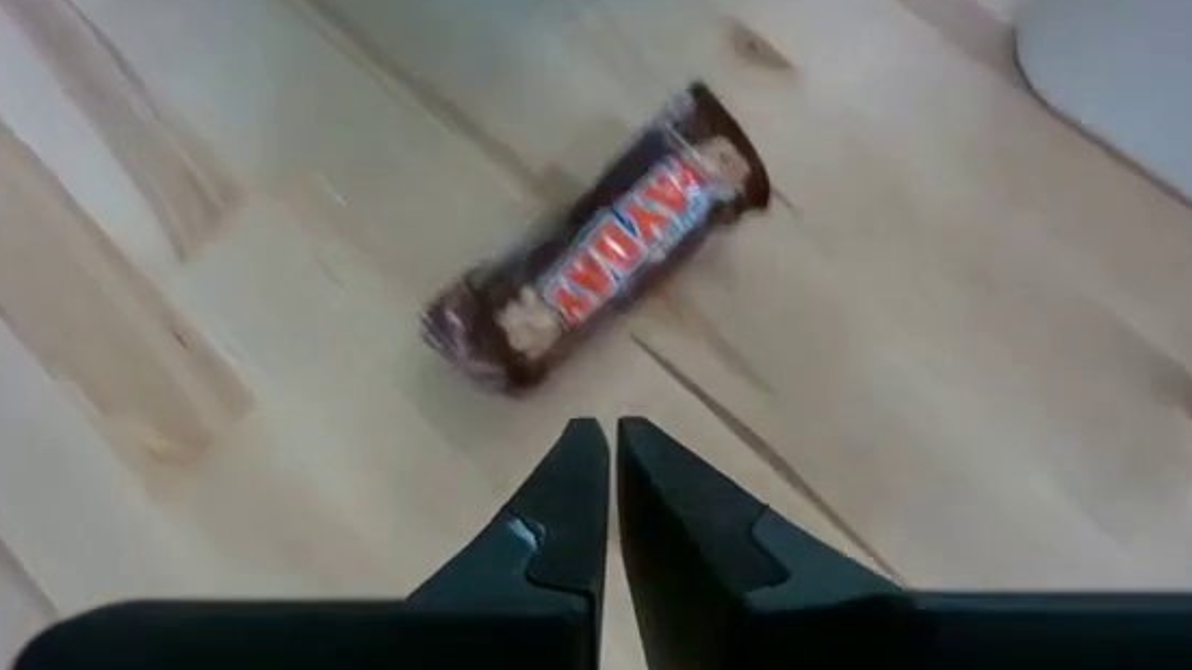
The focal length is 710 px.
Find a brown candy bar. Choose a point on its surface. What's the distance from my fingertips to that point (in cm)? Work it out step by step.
Where the fingertips would meet: pixel (627, 459), depth ≈ 10.9 cm
Brown candy bar: pixel (597, 233), depth ≈ 18.0 cm
Ahead = object depth - fingertip depth = 18.0 - 10.9 = 7.1 cm
Right of the fingertips ≈ -0.1 cm
Down from the fingertips ≈ -4.5 cm
Distance = √(ahead² + right² + down²) = √(7.1² + (-0.1)² + (-4.5)²) = 8.4 cm
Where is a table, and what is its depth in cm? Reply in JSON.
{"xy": [126, 276], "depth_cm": 21.9}
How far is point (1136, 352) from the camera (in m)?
0.17
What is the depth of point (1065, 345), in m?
0.18
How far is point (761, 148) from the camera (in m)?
0.20
